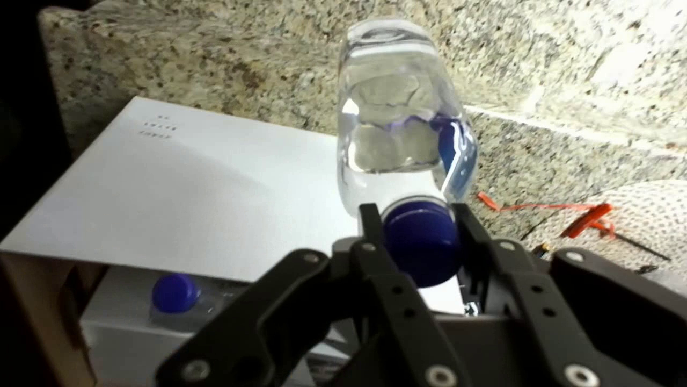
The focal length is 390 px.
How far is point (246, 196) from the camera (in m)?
0.397
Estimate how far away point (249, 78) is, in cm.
48.0
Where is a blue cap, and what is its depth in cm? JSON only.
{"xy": [175, 291], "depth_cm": 30.3}
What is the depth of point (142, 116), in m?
0.463
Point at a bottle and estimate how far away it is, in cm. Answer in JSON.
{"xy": [406, 149], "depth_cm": 17.6}
